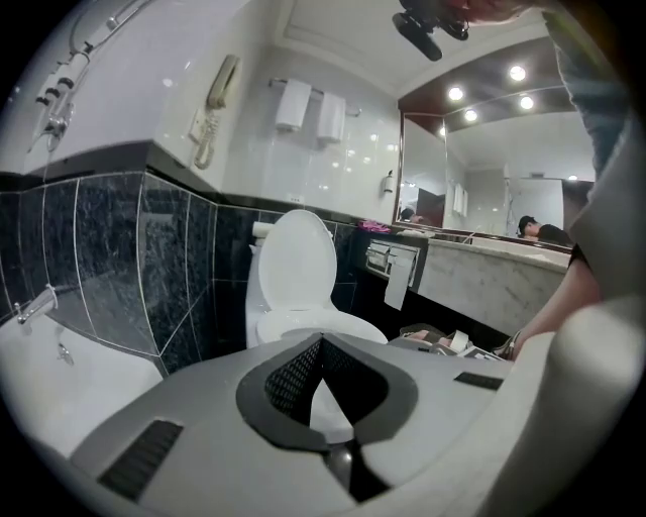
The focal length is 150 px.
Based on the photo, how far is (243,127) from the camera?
2.051 feet

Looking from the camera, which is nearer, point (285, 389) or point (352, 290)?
point (285, 389)

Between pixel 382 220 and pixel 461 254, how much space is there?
0.73m

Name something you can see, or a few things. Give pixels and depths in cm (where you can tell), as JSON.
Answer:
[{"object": "wall phone", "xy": [222, 84]}, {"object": "toilet", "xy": [296, 268], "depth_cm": 66.1}]

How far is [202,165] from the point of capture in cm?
32.7

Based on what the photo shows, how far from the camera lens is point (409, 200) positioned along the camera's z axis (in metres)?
1.09

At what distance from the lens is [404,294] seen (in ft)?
1.97

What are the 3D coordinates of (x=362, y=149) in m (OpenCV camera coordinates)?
(0.283, -0.737, 0.904)

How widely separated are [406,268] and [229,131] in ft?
3.48

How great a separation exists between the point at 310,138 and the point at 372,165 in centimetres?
47.0

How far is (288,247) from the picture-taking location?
647 mm

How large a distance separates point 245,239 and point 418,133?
1.64m

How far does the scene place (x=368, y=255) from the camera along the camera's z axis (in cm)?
84.7

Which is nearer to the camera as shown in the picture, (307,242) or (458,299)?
(458,299)

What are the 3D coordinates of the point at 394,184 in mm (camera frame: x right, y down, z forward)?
(560, -565, 1052)

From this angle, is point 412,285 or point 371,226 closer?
point 412,285

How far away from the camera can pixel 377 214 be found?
1.05 metres

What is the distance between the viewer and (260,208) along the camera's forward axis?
76.4 cm
